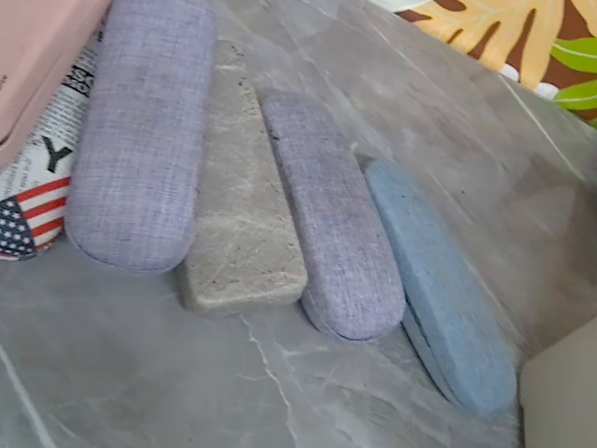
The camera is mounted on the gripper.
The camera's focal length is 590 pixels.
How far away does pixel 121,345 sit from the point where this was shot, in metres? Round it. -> 0.28 m
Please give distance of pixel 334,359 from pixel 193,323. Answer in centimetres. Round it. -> 8 cm
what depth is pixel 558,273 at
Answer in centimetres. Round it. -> 47 cm
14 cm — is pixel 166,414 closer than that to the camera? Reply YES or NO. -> NO
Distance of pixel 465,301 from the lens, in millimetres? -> 363 mm
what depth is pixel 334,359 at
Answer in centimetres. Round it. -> 34 cm
